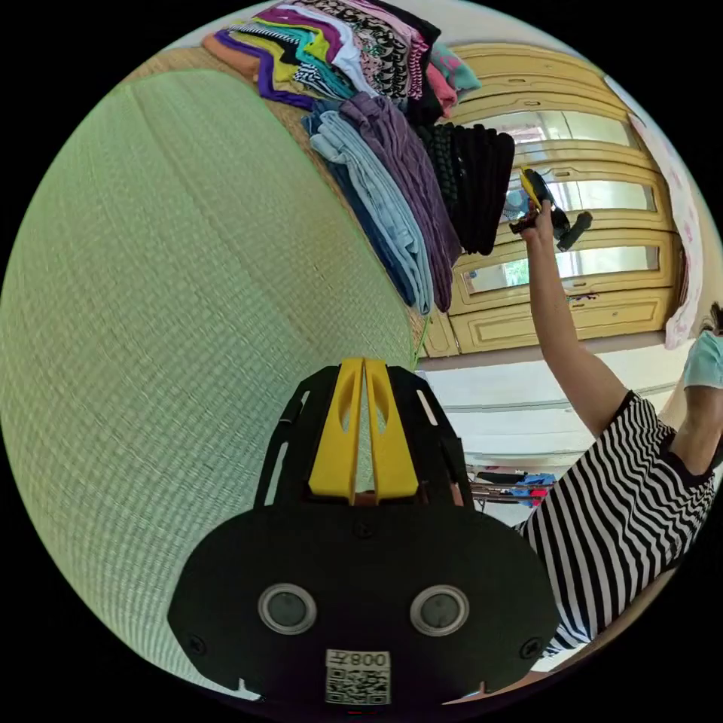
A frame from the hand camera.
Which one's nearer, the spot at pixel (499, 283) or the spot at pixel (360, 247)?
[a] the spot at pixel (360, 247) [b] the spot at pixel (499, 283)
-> a
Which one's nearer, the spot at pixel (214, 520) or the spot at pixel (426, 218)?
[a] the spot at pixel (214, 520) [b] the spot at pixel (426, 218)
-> a
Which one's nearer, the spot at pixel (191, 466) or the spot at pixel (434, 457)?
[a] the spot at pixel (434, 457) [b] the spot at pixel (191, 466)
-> a
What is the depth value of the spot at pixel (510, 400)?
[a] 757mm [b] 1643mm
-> b
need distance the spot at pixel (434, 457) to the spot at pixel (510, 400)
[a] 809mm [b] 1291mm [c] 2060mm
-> c
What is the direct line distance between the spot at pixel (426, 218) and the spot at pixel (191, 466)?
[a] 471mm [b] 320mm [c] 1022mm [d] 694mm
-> a
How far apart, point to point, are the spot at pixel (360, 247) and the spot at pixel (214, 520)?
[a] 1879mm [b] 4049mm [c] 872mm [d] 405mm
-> d
